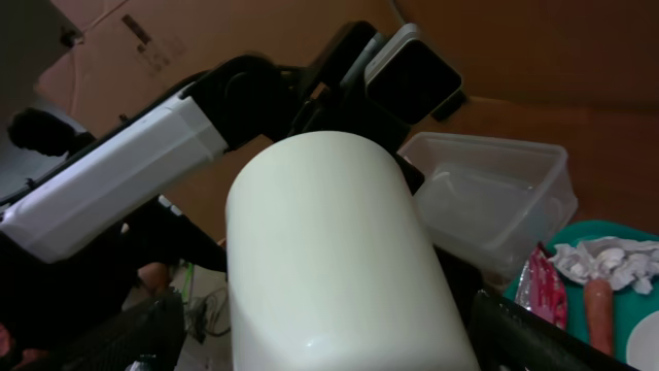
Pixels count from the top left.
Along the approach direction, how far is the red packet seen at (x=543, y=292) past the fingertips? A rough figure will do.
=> About 0.25 meters, forward only.
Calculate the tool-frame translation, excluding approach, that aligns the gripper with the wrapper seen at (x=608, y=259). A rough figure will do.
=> The alignment correction needed for the wrapper seen at (x=608, y=259) in the gripper's frame is 0.33 meters to the right and 0.17 meters down.
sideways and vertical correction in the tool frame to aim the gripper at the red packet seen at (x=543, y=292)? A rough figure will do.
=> Move 0.27 meters to the right and 0.22 meters down.
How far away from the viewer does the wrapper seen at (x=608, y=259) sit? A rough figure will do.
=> Estimated at 0.38 meters.
